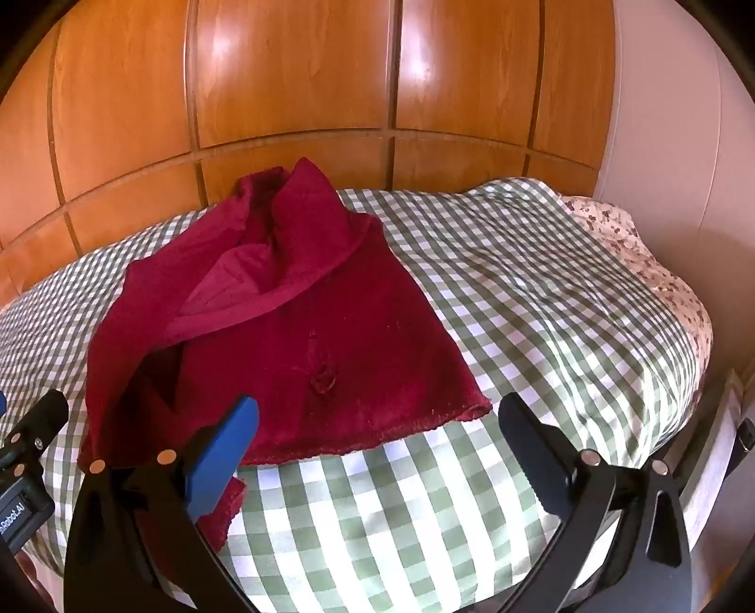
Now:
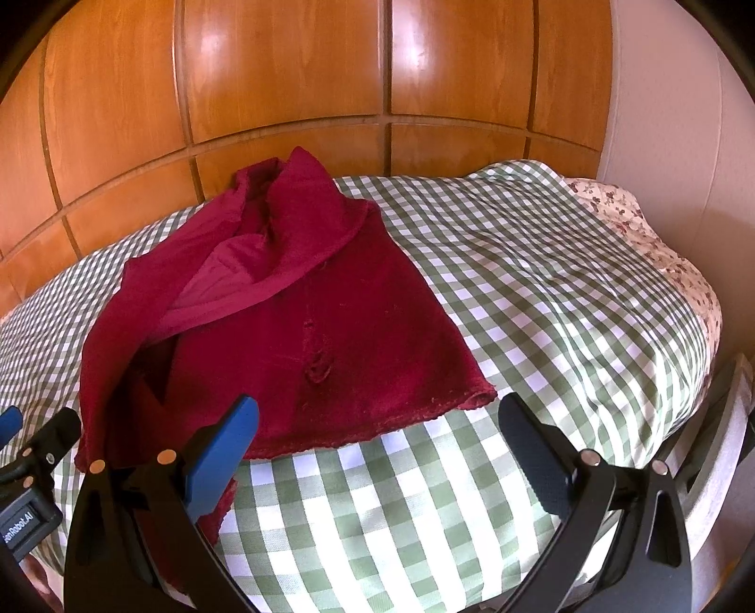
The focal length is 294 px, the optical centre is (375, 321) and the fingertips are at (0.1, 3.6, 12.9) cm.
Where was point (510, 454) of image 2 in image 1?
[503, 462]
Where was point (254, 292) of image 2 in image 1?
[260, 303]
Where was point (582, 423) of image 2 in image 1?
[571, 435]
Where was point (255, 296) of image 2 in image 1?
[261, 307]
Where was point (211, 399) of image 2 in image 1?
[217, 405]
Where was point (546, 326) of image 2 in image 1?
[539, 343]
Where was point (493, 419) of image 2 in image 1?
[489, 428]
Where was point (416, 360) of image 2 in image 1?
[417, 374]
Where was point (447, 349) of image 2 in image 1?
[446, 363]
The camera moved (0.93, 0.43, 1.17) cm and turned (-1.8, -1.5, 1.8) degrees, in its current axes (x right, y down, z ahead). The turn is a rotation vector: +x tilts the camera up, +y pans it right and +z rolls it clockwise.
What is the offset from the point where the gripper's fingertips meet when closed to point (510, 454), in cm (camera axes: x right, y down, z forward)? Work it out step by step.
Match in image 1: (503, 462)
Lens distortion: too large to triangulate
Depth: about 16.2 cm
Right of the camera: about 8.8 cm
Down from the camera: about 8.7 cm
From the fingertips = (right, down, depth) - fingertips = (8.8, 8.7, 16.2) - (0.1, 3.6, 12.9) = (8.7, 5.1, 3.3) cm
Between the fingers? no
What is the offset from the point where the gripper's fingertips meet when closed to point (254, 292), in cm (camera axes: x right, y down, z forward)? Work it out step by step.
Match in image 1: (260, 303)
Lens distortion: too large to triangulate
Depth: about 24.5 cm
Right of the camera: about -10.8 cm
Down from the camera: about -2.5 cm
From the fingertips = (right, down, depth) - fingertips = (-10.8, -2.5, 24.5) - (0.1, 3.6, 12.9) = (-10.9, -6.1, 11.6) cm
Between the fingers? no
